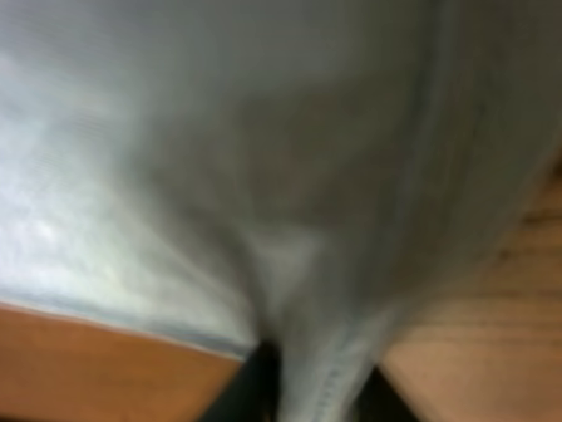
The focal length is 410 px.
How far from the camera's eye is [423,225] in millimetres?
62

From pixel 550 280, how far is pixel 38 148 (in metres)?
0.09

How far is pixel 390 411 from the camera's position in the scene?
6.1 centimetres

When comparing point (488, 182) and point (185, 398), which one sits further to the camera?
point (185, 398)

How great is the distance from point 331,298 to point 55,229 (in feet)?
0.19

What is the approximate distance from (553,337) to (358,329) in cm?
3.6

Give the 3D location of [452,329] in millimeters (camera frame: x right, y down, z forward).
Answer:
(34, 23, 77)

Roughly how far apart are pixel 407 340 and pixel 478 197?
41mm

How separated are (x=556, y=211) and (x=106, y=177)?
0.230 feet

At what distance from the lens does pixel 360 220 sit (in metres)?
0.07

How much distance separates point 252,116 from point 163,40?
1.4cm

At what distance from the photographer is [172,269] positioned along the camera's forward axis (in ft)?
0.28

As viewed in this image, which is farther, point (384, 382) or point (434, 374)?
point (434, 374)

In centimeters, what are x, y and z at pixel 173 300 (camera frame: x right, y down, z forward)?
(-2.4, 2.0, 9.4)

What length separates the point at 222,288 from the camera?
0.09 metres

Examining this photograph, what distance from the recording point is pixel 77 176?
7.3 centimetres

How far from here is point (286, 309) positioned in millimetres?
85

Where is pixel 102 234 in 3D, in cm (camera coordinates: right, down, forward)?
(-3.5, 0.5, 8.3)

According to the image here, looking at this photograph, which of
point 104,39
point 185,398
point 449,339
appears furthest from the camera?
point 185,398

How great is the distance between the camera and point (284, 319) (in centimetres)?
8.7

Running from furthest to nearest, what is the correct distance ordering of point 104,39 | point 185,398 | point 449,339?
point 185,398 → point 449,339 → point 104,39

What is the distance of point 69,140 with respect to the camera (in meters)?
0.07

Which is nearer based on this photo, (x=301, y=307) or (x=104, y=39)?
(x=104, y=39)
